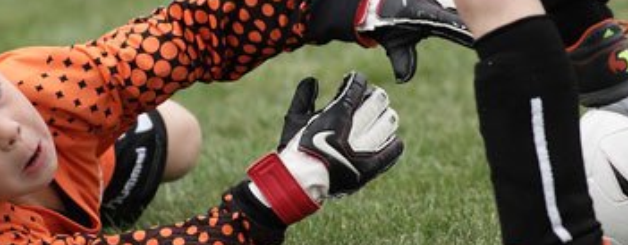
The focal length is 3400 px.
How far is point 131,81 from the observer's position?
25.3 feet

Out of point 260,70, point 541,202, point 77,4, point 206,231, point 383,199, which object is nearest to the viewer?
point 541,202

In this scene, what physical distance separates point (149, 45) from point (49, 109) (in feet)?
0.95

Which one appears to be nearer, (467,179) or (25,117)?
(25,117)

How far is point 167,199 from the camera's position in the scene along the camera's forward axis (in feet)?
30.5

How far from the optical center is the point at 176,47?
7759mm

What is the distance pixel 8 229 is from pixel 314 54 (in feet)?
18.6

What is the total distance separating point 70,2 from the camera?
50.7ft

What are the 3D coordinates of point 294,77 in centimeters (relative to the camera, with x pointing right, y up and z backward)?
(-7, 16, -1227)

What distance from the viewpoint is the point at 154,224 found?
8745mm

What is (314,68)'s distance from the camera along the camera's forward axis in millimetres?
12470

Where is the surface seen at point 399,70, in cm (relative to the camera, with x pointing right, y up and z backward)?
(19, 11, -746)

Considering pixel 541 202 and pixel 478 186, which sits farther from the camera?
pixel 478 186

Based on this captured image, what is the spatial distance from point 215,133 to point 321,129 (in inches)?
153

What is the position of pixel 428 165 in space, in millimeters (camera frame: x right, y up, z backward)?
(313, -117, -9286)

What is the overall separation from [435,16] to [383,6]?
0.19 meters

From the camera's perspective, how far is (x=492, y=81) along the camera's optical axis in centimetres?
595

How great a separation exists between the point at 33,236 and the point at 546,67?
5.91ft

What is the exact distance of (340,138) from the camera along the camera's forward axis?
7.07 metres

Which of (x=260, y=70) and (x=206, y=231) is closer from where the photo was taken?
(x=206, y=231)

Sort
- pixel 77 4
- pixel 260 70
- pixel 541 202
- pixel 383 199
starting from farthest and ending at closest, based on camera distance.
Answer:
pixel 77 4
pixel 260 70
pixel 383 199
pixel 541 202

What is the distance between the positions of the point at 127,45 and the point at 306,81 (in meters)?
0.61

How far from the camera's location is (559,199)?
19.4 feet
